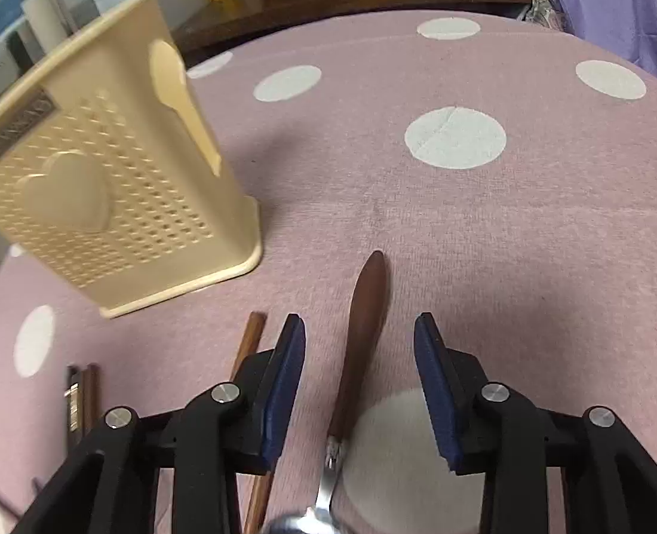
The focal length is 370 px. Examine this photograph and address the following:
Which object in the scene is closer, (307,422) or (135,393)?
(307,422)

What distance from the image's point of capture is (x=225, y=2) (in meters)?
0.71

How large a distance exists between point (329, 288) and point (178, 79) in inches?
5.21

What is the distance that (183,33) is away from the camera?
644mm

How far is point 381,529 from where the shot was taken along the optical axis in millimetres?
122

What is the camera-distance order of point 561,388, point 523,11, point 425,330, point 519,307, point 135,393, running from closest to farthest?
point 425,330
point 561,388
point 519,307
point 135,393
point 523,11

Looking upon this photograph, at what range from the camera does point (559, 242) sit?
0.17m

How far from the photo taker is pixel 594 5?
0.34 m

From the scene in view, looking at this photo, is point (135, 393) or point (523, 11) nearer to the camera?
point (135, 393)

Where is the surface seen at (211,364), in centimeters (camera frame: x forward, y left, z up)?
(18.7, 6.3, -5.3)

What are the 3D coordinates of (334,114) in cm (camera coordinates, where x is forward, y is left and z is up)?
(27.8, -0.3, 12.2)

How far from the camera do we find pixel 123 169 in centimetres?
13.8

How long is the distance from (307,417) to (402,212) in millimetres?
123

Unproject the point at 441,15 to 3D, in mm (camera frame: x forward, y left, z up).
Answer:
(349, -131, 299)

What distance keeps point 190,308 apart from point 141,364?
49 mm

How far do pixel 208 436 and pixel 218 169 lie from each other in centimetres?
14.8

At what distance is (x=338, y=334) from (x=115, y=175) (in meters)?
0.13

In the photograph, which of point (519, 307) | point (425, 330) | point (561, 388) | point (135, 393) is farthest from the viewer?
point (135, 393)

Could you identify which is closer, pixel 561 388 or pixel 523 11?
pixel 561 388

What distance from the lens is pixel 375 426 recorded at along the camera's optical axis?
148 millimetres

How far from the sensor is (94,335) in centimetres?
22.4

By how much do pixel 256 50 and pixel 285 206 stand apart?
0.31 meters

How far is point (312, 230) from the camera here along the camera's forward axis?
21.8 centimetres
